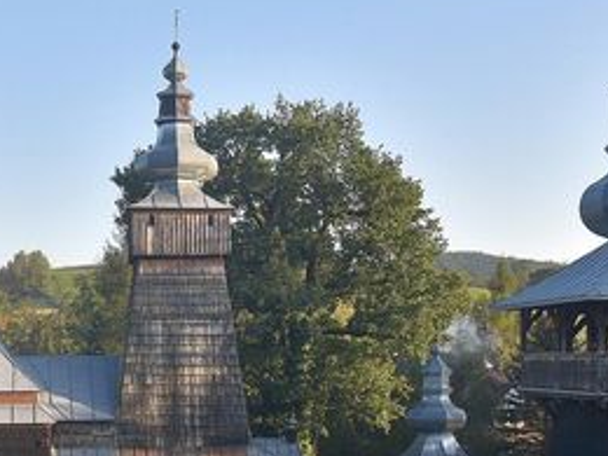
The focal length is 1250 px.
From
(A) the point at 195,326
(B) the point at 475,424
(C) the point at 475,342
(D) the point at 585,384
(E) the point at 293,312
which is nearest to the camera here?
(D) the point at 585,384

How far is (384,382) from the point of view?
3614 cm

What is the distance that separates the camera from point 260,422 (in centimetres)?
3593

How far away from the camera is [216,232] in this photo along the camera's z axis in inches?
1187

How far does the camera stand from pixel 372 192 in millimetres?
36965

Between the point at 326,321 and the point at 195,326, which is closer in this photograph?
the point at 195,326

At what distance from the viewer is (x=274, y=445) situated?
30794mm

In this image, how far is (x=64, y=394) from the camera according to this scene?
29.7 m

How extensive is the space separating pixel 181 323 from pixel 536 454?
40.0ft

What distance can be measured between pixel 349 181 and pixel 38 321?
2956 centimetres

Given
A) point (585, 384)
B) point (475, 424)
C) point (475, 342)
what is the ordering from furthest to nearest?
1. point (475, 342)
2. point (475, 424)
3. point (585, 384)

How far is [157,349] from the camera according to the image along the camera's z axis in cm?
2948

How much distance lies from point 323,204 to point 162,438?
10.9 meters

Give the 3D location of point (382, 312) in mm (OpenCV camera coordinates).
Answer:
(2278, 2474, 36869)

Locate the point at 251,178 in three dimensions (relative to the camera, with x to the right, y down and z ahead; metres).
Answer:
(-1.56, -1.44, 37.03)

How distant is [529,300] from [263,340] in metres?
11.9

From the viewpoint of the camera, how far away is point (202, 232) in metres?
30.1

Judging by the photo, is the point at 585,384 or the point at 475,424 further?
the point at 475,424

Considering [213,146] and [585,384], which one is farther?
[213,146]

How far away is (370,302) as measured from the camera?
37011 mm

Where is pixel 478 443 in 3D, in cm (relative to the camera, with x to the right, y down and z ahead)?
(552, 685, 4008)

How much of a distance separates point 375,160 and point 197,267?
30.0 ft

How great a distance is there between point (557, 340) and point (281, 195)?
12.7 metres
